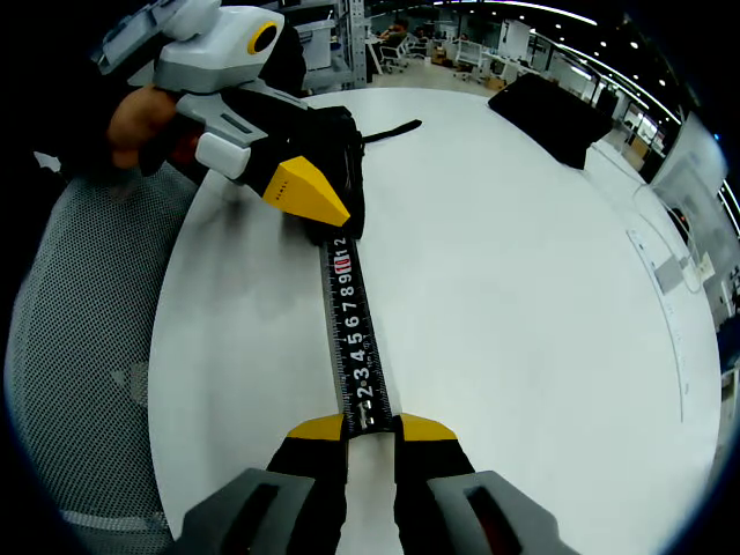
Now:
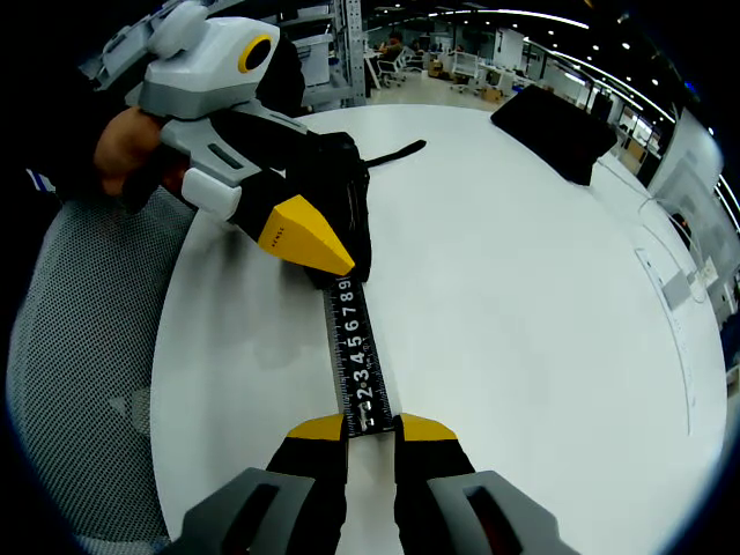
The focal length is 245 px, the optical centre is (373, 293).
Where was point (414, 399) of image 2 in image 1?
[403, 353]
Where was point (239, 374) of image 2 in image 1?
[238, 330]
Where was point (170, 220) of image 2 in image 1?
[174, 194]
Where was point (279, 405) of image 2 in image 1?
[274, 358]
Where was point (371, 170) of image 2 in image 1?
[368, 145]
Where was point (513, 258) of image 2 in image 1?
[502, 228]
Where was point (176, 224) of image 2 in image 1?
[180, 198]
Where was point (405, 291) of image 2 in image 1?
[396, 254]
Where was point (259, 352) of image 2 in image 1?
[257, 309]
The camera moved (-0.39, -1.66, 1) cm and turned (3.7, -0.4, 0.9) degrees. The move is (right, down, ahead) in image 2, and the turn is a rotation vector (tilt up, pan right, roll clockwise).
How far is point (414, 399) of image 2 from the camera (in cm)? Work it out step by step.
Same point in image 1: (403, 353)
Lens distortion: too large to triangulate
Depth ~ 13.1 cm
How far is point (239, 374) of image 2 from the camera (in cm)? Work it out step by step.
Same point in image 1: (238, 330)
Lens distortion: too large to triangulate
Depth ~ 14.0 cm
